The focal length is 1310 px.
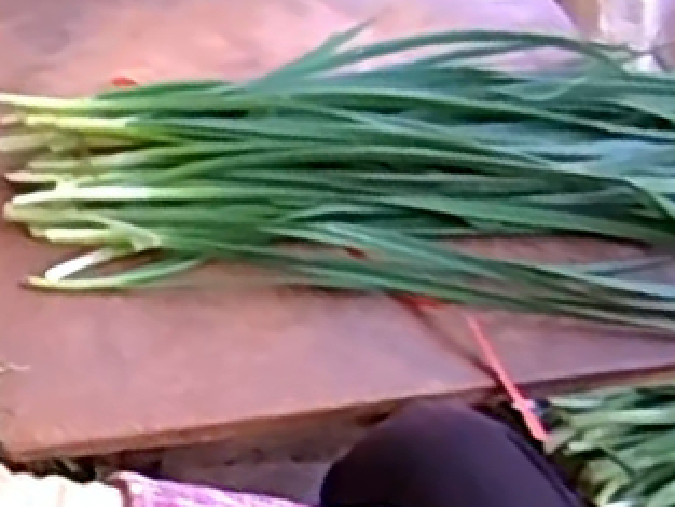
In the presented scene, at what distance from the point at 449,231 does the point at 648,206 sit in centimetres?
10.4

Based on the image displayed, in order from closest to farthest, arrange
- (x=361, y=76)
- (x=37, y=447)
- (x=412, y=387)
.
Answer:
(x=37, y=447), (x=412, y=387), (x=361, y=76)

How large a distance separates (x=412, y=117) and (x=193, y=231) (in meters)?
0.141

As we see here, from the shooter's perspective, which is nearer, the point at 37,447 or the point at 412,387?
the point at 37,447

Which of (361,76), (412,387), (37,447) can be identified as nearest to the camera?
(37,447)

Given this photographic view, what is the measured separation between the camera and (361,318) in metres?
0.669

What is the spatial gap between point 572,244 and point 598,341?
66 millimetres

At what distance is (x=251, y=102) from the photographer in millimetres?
702

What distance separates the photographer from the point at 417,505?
0.582m

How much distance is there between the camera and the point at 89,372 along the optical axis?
2.021 ft

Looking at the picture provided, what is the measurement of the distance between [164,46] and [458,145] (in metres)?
0.209

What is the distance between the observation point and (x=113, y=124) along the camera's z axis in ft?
2.254

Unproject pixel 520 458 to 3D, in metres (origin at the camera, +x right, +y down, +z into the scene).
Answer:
(0.080, 0.091, 0.599)

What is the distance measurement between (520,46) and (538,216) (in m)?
0.131

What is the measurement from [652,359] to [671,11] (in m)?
0.534

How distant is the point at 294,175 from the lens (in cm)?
69.4

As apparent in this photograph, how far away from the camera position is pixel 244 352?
25.33 inches

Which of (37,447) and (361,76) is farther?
(361,76)

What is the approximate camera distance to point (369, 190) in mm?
700

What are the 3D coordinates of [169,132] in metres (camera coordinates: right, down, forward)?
(-0.088, -0.064, 0.688)

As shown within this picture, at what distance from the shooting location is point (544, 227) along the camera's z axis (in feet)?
2.376

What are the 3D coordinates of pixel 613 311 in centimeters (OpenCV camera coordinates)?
(13.8, 3.0, 69.3)
